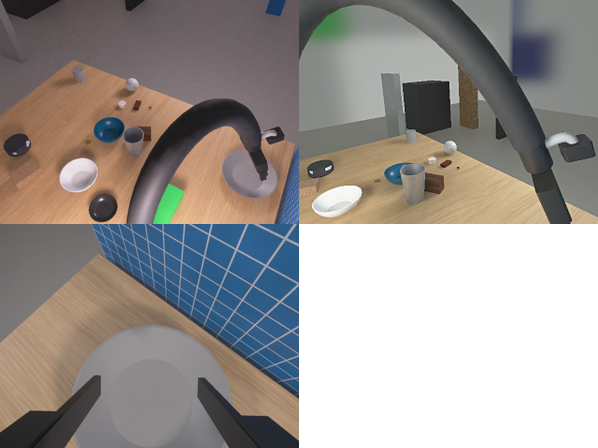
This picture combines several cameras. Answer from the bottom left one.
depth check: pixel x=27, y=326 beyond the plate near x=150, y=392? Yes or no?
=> Yes.
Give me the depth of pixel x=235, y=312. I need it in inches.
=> Around 7.8 in.
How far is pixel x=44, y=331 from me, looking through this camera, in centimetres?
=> Around 27.4 cm.
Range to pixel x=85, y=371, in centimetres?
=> Around 22.6 cm.
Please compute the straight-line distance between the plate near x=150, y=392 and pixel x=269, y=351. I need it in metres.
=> Around 0.138 m.
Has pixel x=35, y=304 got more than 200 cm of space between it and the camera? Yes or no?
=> No.
